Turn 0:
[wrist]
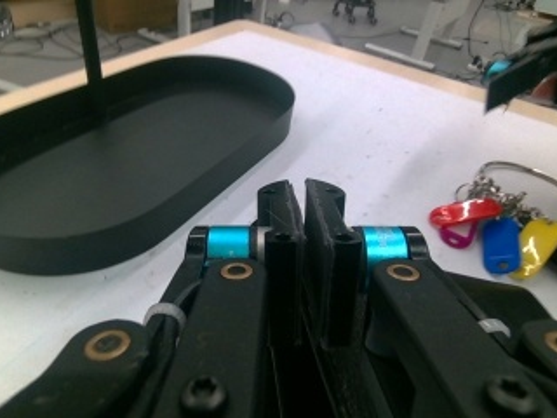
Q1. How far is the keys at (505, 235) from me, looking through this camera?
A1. About 26 cm

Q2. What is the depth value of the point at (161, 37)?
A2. About 227 cm

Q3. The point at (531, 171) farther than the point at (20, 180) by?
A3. About 10 cm

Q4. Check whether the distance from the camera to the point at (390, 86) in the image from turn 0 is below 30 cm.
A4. No

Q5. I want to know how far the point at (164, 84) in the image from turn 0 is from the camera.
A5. About 38 cm

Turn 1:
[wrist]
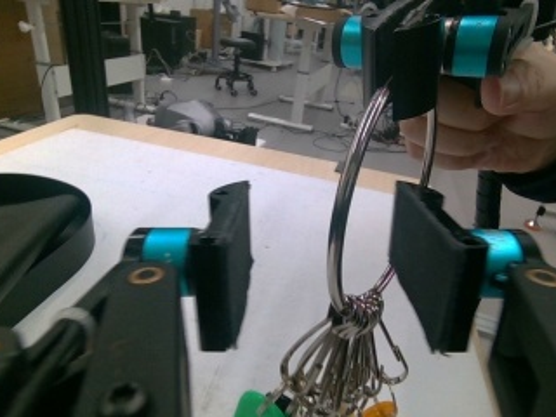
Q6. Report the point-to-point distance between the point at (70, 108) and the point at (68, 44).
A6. About 109 cm

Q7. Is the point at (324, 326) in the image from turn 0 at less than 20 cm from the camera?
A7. Yes

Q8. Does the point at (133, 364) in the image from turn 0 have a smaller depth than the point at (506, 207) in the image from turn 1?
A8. Yes

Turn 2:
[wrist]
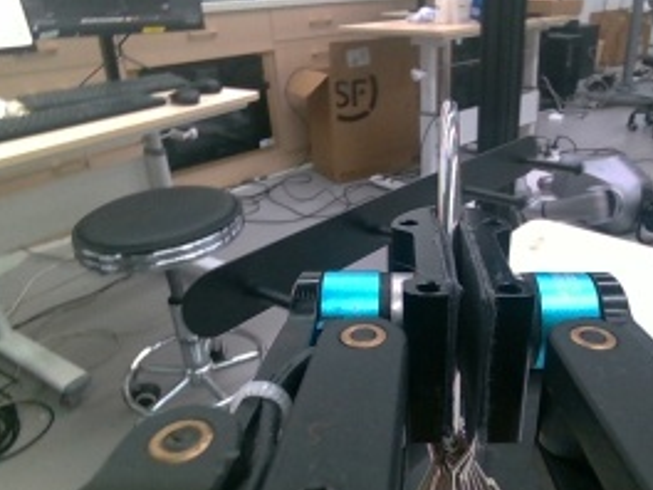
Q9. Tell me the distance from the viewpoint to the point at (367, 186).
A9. About 258 cm

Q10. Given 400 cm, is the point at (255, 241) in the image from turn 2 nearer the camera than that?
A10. Yes

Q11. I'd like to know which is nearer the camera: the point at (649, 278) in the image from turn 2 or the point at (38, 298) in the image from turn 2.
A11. The point at (649, 278) in the image from turn 2

